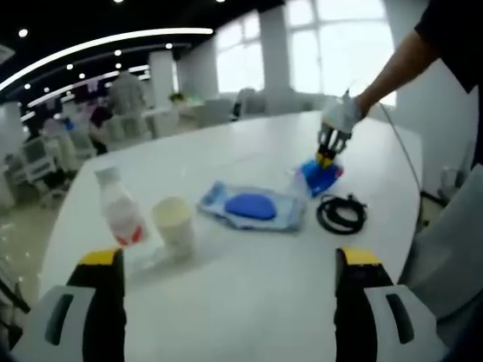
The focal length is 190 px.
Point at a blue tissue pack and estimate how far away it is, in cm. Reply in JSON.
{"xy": [241, 207], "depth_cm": 37.5}
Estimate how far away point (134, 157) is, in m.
0.774
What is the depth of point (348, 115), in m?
0.280
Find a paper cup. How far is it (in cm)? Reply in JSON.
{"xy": [172, 213], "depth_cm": 26.3}
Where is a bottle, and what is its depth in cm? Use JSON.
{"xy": [120, 209], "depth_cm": 20.7}
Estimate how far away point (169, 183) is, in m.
0.520
